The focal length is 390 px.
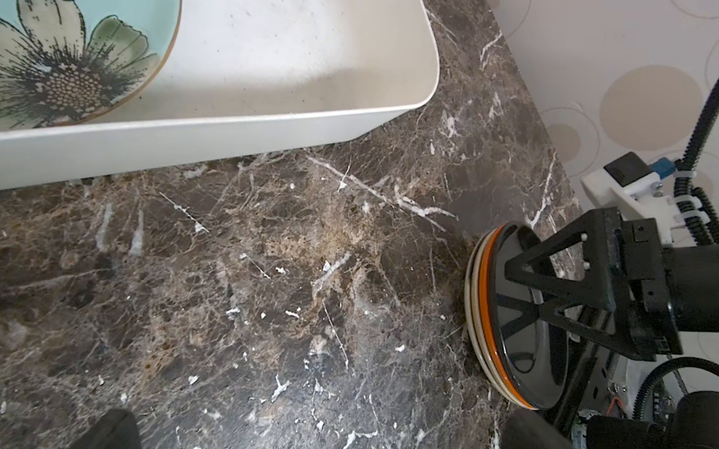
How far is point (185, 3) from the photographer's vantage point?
24.3cm

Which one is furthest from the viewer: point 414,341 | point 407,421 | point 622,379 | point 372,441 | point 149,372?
point 622,379

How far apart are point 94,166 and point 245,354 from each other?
12.6 centimetres

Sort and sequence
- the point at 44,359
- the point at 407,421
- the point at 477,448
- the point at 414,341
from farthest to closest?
1. the point at 477,448
2. the point at 414,341
3. the point at 407,421
4. the point at 44,359

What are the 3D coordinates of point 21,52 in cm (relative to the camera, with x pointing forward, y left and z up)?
(16.9, 16.3, 7.8)

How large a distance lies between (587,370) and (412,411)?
27.0 cm

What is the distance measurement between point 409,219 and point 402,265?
0.040m

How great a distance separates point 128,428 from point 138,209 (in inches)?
5.69

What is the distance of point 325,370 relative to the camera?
10.26 inches

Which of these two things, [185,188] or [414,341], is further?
[414,341]

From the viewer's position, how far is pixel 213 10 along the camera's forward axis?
25.5 cm

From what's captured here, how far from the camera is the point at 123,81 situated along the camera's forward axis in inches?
7.45

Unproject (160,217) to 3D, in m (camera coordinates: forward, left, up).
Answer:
(0.210, 0.113, 0.004)

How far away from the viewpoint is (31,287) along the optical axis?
0.167 meters

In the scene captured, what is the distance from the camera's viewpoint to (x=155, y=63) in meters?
0.201

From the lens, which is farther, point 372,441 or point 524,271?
point 524,271

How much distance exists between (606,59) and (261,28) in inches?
19.26

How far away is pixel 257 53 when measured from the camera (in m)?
0.273

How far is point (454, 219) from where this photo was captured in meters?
0.387

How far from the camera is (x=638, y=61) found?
0.538 meters

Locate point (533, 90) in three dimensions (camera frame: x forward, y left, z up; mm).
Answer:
(621, -259, 192)

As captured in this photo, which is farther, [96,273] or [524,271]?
[524,271]

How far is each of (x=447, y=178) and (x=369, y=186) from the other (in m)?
0.105
